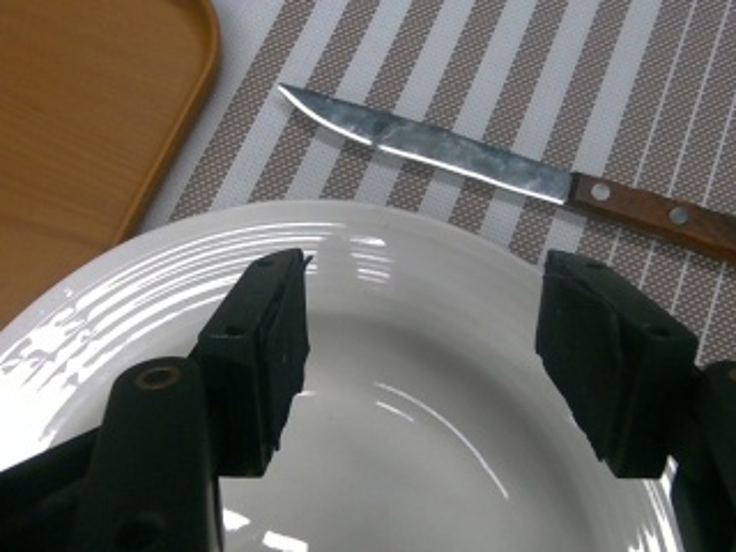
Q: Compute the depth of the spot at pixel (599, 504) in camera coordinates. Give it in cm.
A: Roughly 13.0 cm from the viewpoint.
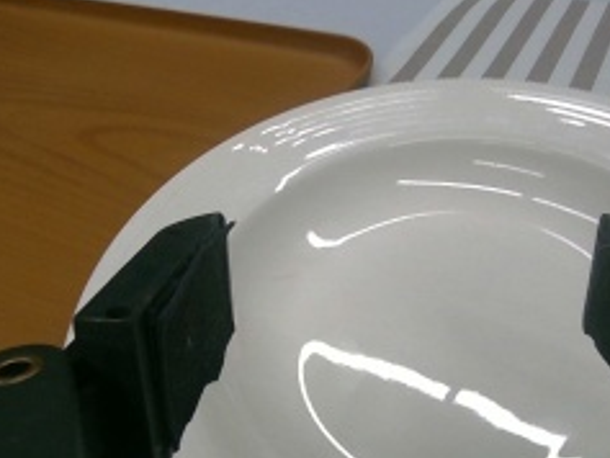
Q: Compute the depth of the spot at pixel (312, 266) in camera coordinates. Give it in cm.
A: Roughly 19.4 cm from the viewpoint.
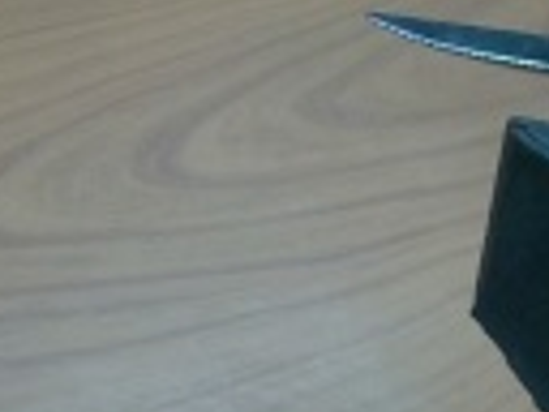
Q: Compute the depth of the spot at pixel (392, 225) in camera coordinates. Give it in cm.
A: Roughly 21.2 cm from the viewpoint.
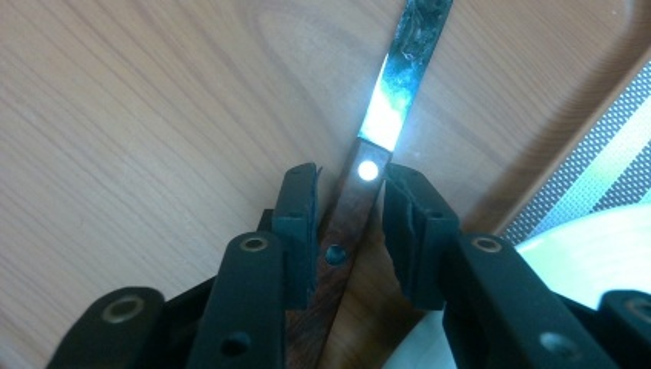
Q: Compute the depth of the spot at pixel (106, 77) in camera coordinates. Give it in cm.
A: Roughly 11.1 cm from the viewpoint.
